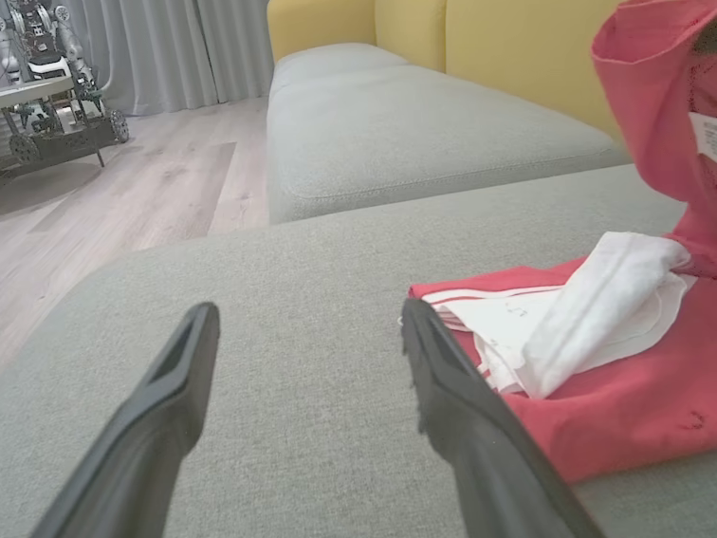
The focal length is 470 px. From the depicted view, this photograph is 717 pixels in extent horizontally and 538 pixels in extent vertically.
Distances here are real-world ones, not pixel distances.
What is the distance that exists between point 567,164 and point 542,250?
39.4 centimetres

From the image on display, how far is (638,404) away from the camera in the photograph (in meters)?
0.228

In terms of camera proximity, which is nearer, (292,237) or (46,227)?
(292,237)

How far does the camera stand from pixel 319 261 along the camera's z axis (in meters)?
0.423

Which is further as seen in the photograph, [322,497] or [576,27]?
[576,27]

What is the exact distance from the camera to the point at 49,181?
6.955ft

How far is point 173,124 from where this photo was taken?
2893 millimetres

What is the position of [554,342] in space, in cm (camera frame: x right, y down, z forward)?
(9.6, 3.6, 24.4)

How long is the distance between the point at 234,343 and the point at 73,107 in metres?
2.735

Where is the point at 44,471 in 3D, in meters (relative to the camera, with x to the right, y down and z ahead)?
(-0.191, 0.124, 0.265)

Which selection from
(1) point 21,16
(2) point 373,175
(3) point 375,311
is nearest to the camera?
(3) point 375,311

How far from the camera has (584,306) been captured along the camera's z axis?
0.253 m

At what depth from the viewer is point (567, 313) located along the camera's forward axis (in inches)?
9.95

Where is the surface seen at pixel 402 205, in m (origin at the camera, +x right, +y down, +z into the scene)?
(0.046, -0.070, 0.507)

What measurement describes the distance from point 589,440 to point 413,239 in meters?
0.247

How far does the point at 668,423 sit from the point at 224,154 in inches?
83.64

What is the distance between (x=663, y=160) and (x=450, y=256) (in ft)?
0.568

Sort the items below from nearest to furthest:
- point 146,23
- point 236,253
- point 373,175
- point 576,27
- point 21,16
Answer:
point 236,253, point 373,175, point 576,27, point 21,16, point 146,23

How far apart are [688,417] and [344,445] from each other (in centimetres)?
16.4

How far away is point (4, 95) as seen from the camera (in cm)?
159.6

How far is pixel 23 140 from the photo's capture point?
7.605 feet

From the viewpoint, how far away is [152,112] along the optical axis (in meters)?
3.454
